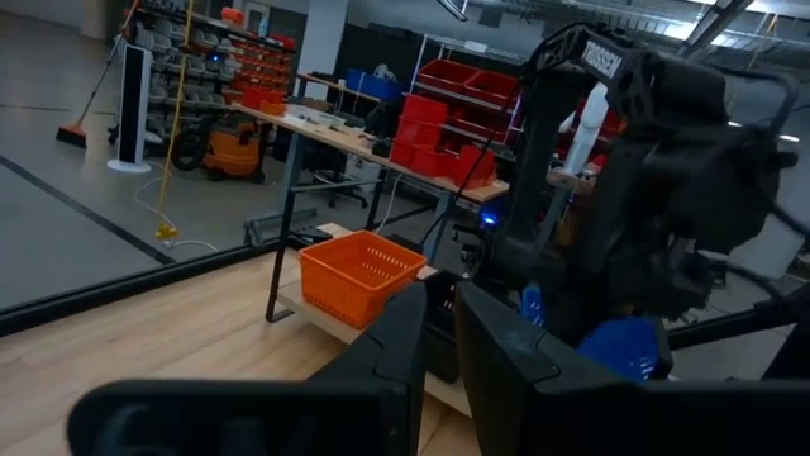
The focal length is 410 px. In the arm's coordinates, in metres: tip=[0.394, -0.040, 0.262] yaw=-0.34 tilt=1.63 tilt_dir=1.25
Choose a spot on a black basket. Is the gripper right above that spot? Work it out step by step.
Black basket: pixel (439, 284)
Going straight down, the gripper lands: below the image
Offset right in the image ≈ 0.085 m
Offset up in the image ≈ 0.404 m
Image right, in the arm's axes = (cos(yaw), sin(yaw)) = (cos(-0.34), sin(-0.34)) = (0.943, -0.333)
Image up, in the arm's axes = (-sin(yaw), cos(yaw)) = (0.333, 0.943)
Move = offset right · image right + offset up · image up = 0.085 · (0.943, -0.333) + 0.404 · (0.333, 0.943) = (0.215, 0.353) m
New position = tip + move = (0.394, -0.040) + (0.215, 0.353) = (0.609, 0.313) m
Distance to move = √(0.215² + 0.353²) = 0.413 m
Lined up (within 0.02 m)? 0.413 ≥ 0.02, so no
